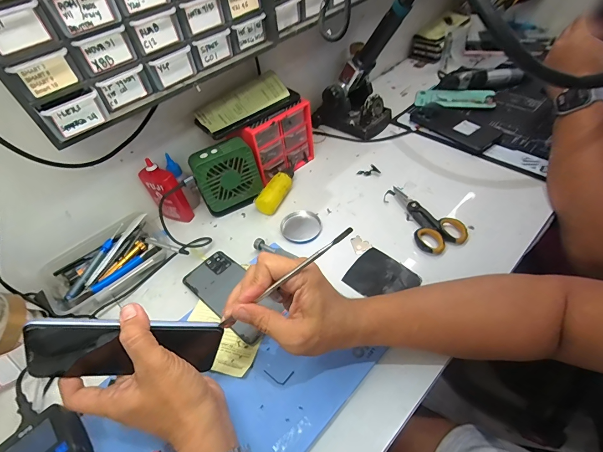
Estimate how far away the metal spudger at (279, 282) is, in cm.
30.4
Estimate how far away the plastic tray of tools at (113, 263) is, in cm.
49.2
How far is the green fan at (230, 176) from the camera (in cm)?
54.2
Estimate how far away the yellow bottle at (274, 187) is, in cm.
57.5
